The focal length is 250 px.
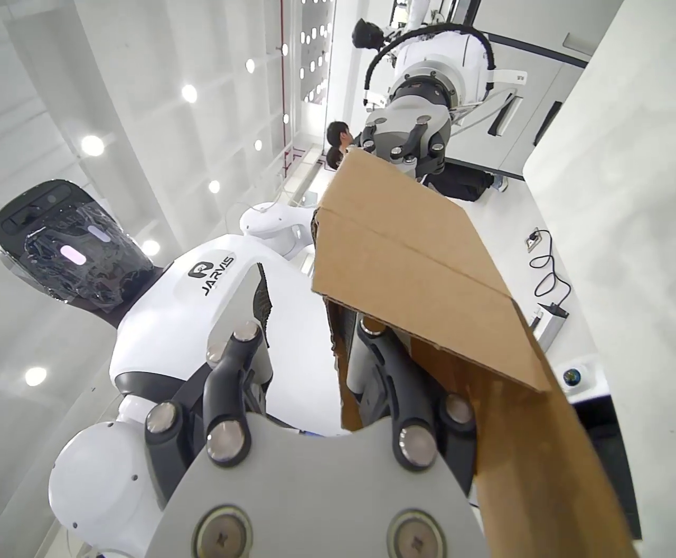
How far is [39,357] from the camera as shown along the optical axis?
118.25 inches

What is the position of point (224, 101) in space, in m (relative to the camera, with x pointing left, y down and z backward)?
(1.740, -3.023, -4.400)

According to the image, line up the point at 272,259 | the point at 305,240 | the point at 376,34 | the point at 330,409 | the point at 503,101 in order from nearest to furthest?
1. the point at 330,409
2. the point at 272,259
3. the point at 305,240
4. the point at 503,101
5. the point at 376,34

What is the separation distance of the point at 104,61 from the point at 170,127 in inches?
41.79

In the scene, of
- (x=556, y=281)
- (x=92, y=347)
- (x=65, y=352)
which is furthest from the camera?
(x=92, y=347)

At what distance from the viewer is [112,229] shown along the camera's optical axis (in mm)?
408

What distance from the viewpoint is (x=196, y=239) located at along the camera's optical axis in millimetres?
4618

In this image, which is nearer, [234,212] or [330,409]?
[330,409]

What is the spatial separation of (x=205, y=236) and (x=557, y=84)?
5.07 m

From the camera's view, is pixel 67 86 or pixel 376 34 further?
pixel 67 86

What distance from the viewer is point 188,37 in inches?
136.56

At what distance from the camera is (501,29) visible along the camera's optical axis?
57.6 cm

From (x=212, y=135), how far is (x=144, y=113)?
4.029ft

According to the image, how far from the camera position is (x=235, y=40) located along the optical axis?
4.20m

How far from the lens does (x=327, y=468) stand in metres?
0.05

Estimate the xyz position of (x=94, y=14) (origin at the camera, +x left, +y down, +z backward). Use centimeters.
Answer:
(245.1, -278.7, -239.5)

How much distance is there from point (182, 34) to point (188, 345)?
496.9cm

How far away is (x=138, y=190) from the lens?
11.430ft

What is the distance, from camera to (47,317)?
3006 millimetres

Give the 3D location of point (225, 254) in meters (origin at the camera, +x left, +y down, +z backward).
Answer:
(0.152, -0.026, -0.396)

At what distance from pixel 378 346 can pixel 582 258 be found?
45.5cm

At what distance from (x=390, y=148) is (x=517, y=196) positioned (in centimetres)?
206.3

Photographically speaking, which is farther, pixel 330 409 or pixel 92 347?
pixel 92 347
